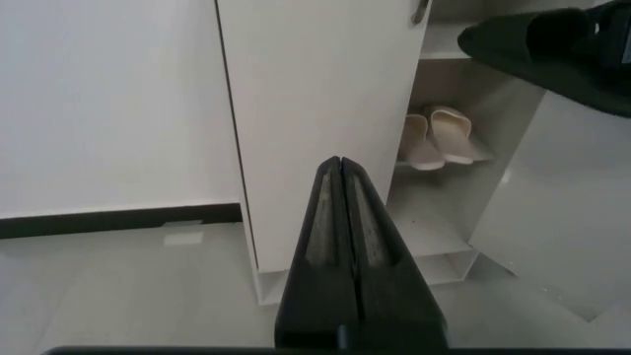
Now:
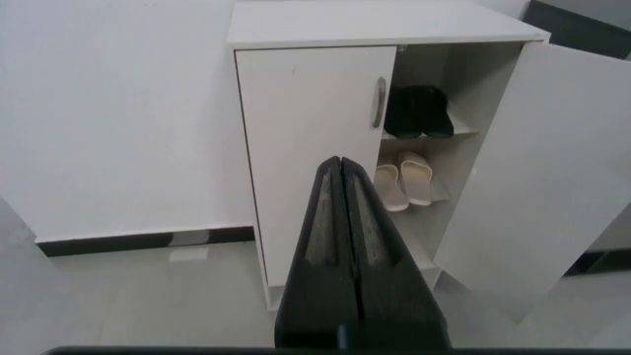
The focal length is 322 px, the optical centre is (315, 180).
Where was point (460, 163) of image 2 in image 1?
[514, 105]
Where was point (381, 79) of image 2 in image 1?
out of view
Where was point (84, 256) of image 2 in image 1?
[37, 239]
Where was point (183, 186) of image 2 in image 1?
[156, 149]
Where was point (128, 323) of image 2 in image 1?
[82, 320]
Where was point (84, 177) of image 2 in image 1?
[28, 134]
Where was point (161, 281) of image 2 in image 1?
[128, 268]
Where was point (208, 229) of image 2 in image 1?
[188, 206]
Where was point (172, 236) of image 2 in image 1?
[144, 214]
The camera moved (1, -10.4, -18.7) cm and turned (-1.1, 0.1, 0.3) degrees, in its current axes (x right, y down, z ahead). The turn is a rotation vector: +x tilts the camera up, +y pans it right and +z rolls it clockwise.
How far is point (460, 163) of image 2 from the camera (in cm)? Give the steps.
Match in image 1: (514, 105)
Lens distortion: small
Corrected for the turn = (514, 105) rotated by (1.1, -0.1, -0.3) degrees = (514, 97)
Disparity in y = 97 - 163 = -66 px
Pixels from centre = 97 - 180 = -83 px
Depth = (focal length * move down - pixels from centre * move ahead) / disparity = (322 * (-10.4) - (-83) * (-18.7)) / (-66) = (-3348.8 - 1552.1) / (-66) = -4900.9 / (-66) = 74.3 cm
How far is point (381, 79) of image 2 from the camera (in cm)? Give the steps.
Match in image 1: out of view, so can't triangulate
Estimated depth ≈ 52.9 cm
